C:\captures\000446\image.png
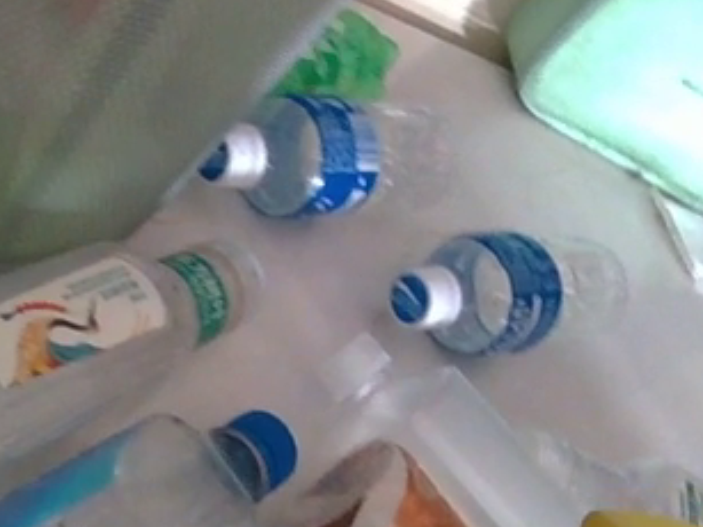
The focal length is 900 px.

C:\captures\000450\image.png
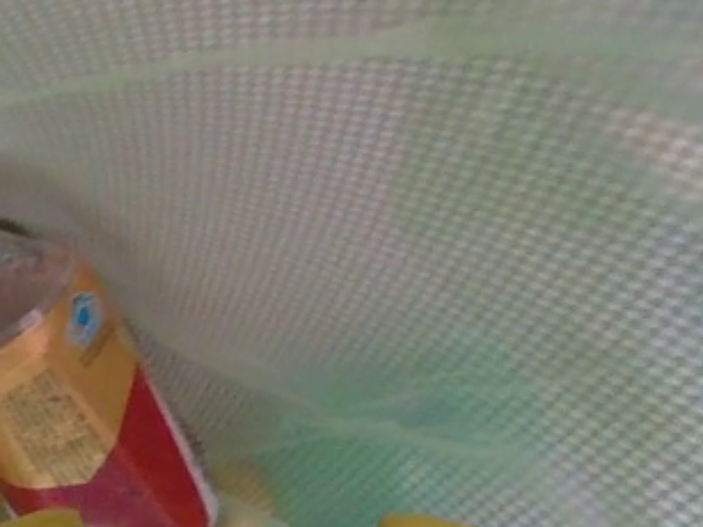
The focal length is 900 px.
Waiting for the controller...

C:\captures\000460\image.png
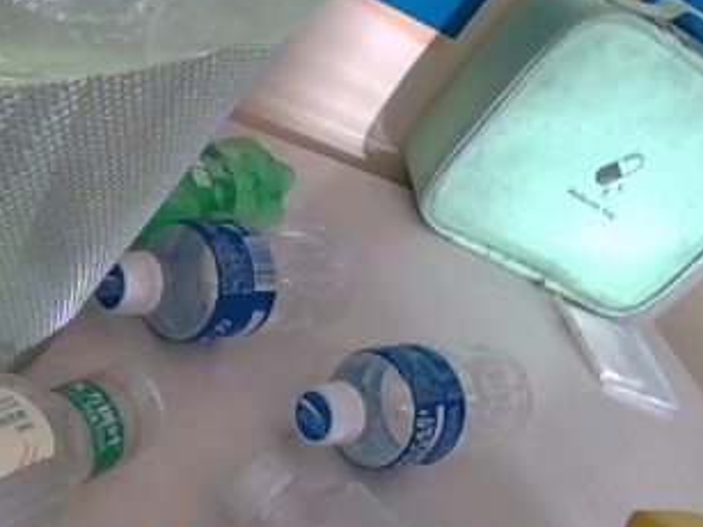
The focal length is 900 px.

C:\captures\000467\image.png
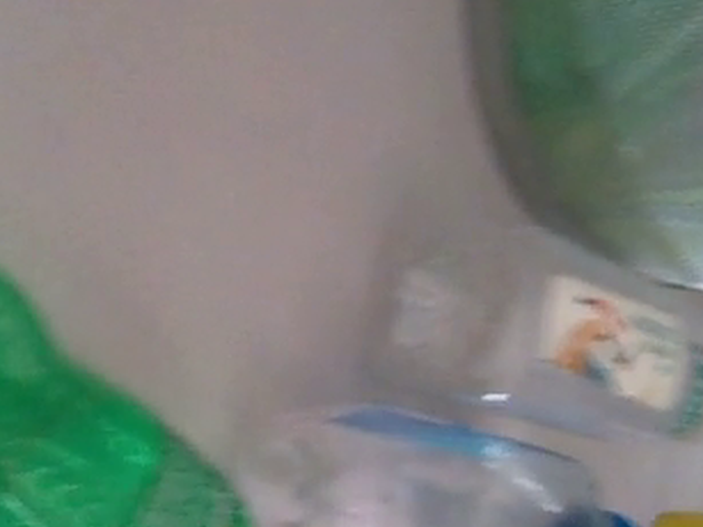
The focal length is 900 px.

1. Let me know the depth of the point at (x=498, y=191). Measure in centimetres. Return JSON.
{"value_cm": 34.9}
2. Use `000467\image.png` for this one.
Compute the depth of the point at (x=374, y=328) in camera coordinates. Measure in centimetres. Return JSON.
{"value_cm": 31.2}
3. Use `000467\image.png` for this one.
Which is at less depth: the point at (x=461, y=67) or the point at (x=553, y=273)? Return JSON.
{"value": "point at (x=553, y=273)"}
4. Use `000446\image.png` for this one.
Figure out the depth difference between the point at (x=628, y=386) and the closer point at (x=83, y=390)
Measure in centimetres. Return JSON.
{"value_cm": 32.0}
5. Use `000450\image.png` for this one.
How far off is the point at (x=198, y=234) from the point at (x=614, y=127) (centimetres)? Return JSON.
{"value_cm": 10.7}
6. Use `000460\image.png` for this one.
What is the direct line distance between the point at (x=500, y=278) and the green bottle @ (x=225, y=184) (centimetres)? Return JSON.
{"value_cm": 34.5}
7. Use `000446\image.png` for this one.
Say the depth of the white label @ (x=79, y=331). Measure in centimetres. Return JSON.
{"value_cm": 28.6}
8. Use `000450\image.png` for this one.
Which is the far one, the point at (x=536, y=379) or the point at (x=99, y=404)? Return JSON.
{"value": "point at (x=99, y=404)"}
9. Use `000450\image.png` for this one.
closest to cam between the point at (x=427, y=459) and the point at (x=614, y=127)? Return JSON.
{"value": "point at (x=614, y=127)"}
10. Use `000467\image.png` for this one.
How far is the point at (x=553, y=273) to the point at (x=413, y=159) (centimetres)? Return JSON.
{"value_cm": 7.2}
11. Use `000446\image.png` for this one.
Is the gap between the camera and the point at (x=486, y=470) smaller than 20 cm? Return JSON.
{"value": false}
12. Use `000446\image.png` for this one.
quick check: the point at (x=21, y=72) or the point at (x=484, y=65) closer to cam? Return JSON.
{"value": "point at (x=21, y=72)"}
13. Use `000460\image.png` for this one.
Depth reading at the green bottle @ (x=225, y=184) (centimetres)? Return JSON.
{"value_cm": 51.1}
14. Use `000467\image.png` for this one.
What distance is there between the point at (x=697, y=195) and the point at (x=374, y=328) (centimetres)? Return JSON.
{"value_cm": 11.0}
